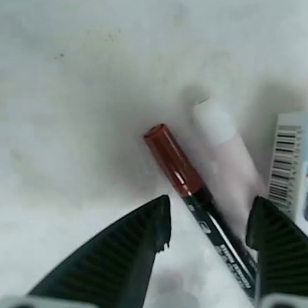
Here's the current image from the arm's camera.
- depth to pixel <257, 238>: 10.6 centimetres.
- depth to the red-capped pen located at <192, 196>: 12.2 centimetres.
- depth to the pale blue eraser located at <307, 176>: 11.4 centimetres.
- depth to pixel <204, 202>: 12.4 centimetres.
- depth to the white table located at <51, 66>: 10.7 centimetres.
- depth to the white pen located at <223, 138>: 11.6 centimetres.
